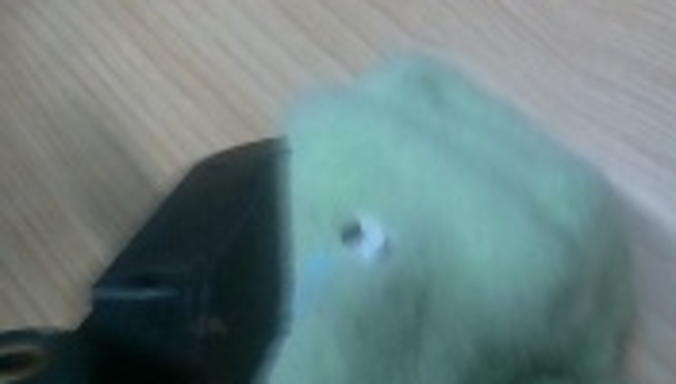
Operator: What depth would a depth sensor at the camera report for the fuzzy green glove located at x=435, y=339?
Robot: Roughly 137 mm.
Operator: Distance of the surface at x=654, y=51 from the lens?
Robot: Roughly 196 mm.
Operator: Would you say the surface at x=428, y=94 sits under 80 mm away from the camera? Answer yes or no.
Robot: No.
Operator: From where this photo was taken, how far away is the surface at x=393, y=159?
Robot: Roughly 146 mm.
